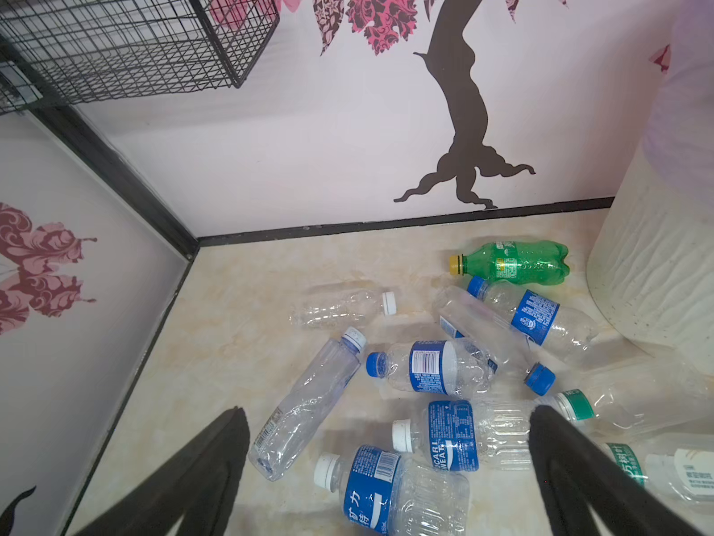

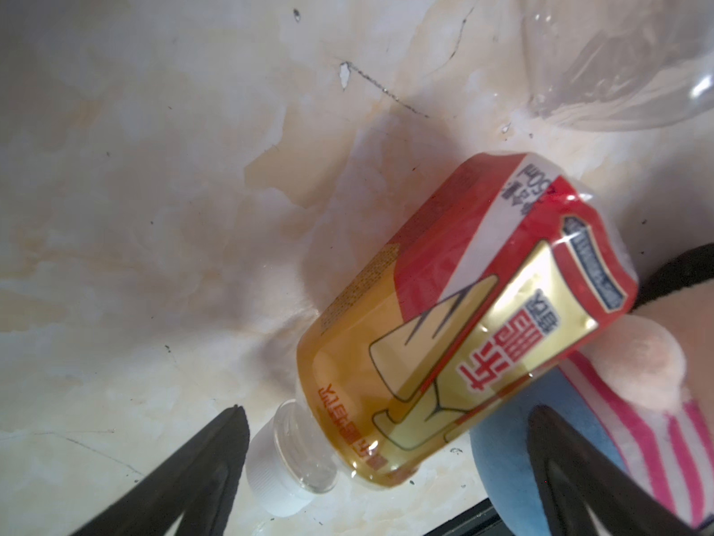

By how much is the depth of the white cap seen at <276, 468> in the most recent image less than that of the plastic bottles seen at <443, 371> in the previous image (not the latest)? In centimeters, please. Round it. 24 centimeters
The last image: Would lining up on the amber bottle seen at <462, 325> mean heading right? yep
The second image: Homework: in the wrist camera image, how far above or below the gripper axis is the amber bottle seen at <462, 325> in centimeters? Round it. up 4 centimeters
